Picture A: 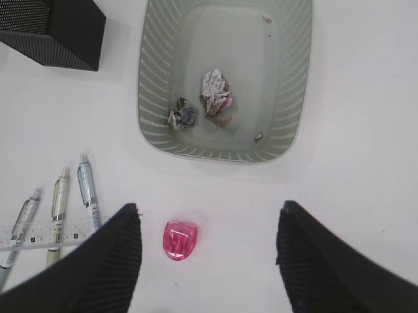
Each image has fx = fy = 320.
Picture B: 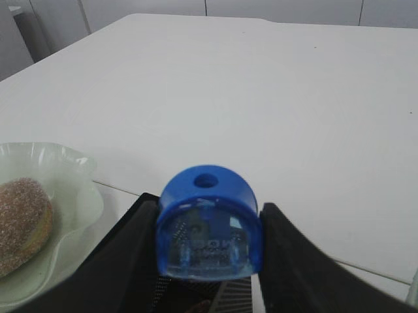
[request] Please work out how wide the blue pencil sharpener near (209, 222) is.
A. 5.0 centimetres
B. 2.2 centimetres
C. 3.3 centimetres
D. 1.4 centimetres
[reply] C
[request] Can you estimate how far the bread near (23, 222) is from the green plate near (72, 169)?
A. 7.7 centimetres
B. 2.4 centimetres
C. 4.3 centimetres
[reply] A
